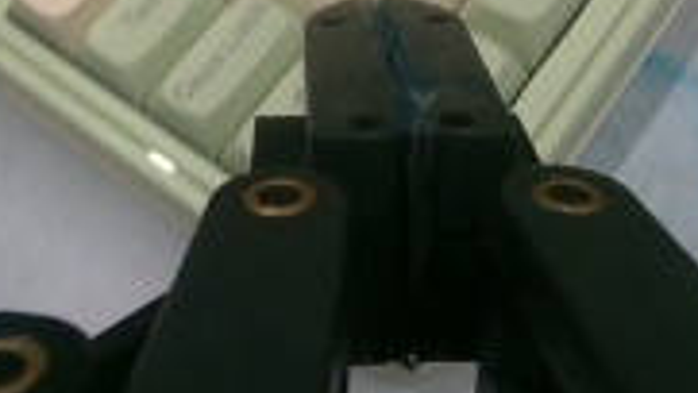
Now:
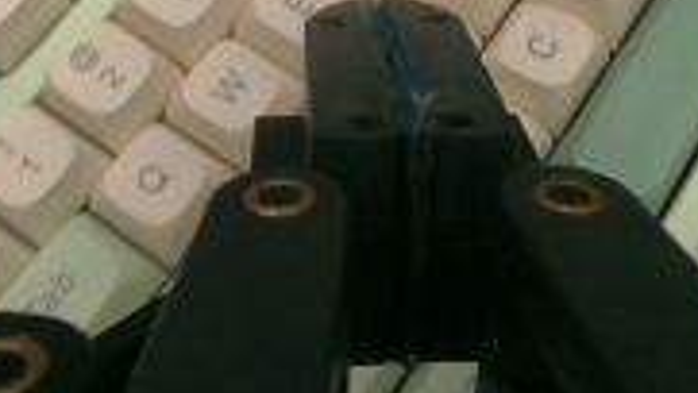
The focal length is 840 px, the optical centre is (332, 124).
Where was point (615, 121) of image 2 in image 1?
out of view
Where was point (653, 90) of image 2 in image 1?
out of view
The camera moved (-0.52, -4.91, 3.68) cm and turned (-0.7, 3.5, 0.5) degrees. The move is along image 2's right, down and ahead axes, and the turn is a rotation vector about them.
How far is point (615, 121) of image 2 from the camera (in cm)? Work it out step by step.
In image 1: out of view, so can't triangulate
Depth by eye ~ 12.8 cm
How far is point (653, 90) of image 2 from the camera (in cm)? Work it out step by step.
In image 1: out of view, so can't triangulate
Depth by eye ~ 13.0 cm
